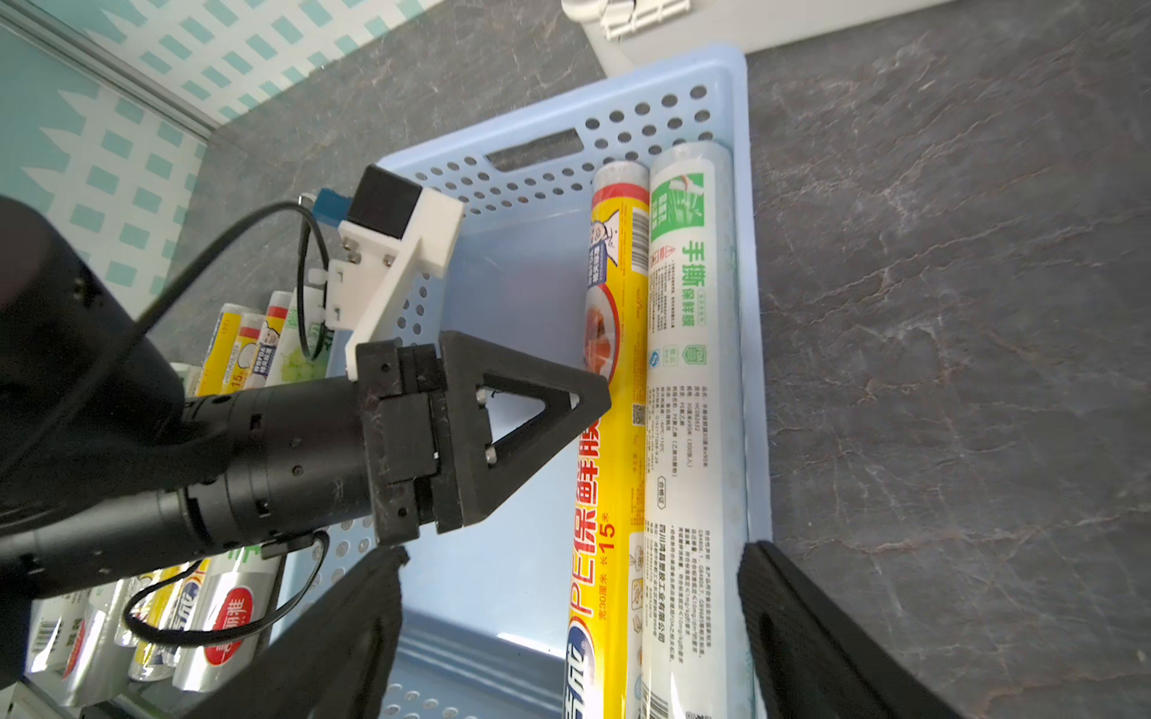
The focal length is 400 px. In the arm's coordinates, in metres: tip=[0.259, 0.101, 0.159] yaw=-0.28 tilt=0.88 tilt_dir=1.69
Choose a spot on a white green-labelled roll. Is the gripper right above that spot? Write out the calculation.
White green-labelled roll: pixel (690, 435)
Going straight down, the gripper lands at: (664, 539)
Offset right in the picture ~ 0.016 m
Offset up in the picture ~ 0.043 m
Picture right, in the arm's axes = (cos(yaw), sin(yaw)) = (cos(-0.28), sin(-0.28)) = (0.961, -0.276)
Picture up, in the arm's axes = (-sin(yaw), cos(yaw)) = (0.276, 0.961)
Move = offset right * picture right + offset up * picture up = 0.016 * (0.961, -0.276) + 0.043 * (0.276, 0.961) = (0.027, 0.037) m
New position = tip + move = (0.259, 0.101) + (0.027, 0.037) = (0.286, 0.138) m
Distance to move = sqrt(0.027**2 + 0.037**2) = 0.046 m
Lined up (within 0.02 m)? 0.046 >= 0.02, so no
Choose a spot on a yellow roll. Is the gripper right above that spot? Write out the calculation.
Yellow roll: pixel (612, 498)
Going straight down, the gripper lands at: (664, 539)
Offset right in the picture ~ -0.028 m
Offset up in the picture ~ 0.017 m
Picture right, in the arm's axes = (cos(yaw), sin(yaw)) = (cos(-0.28), sin(-0.28)) = (0.961, -0.276)
Picture up, in the arm's axes = (-sin(yaw), cos(yaw)) = (0.276, 0.961)
Move = offset right * picture right + offset up * picture up = -0.028 * (0.961, -0.276) + 0.017 * (0.276, 0.961) = (-0.022, 0.024) m
New position = tip + move = (0.259, 0.101) + (-0.022, 0.024) = (0.237, 0.125) m
Distance to move = sqrt((-0.022)**2 + 0.024**2) = 0.033 m
Lined up (within 0.02 m)? 0.033 >= 0.02, so no
